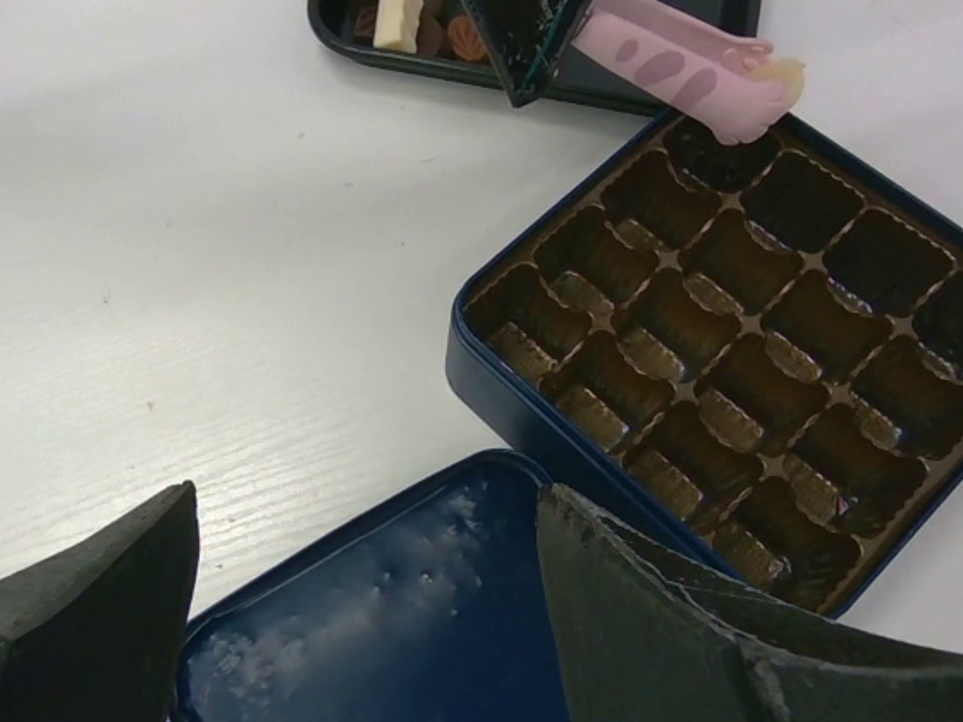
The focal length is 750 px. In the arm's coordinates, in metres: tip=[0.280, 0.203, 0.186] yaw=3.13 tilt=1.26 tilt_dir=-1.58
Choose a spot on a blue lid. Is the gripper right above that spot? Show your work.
Blue lid: pixel (368, 705)
Where the gripper would land: (378, 608)
Offset right in the image ≈ -0.005 m
Offset up in the image ≈ -0.038 m
Image right, in the arm's axes = (cos(yaw), sin(yaw)) = (cos(3.13), sin(3.13)) = (-1.000, 0.012)
Image up, in the arm's axes = (-sin(yaw), cos(yaw)) = (-0.012, -1.000)
Move = offset right · image right + offset up · image up = -0.005 · (-1.000, 0.012) + (-0.038) · (-0.012, -1.000) = (0.005, 0.038) m
New position = tip + move = (0.280, 0.203) + (0.005, 0.038) = (0.285, 0.241) m
Length of the move = √(0.005² + 0.038²) = 0.038 m
Lined up (within 0.02 m)? 0.038 ≥ 0.02, so no
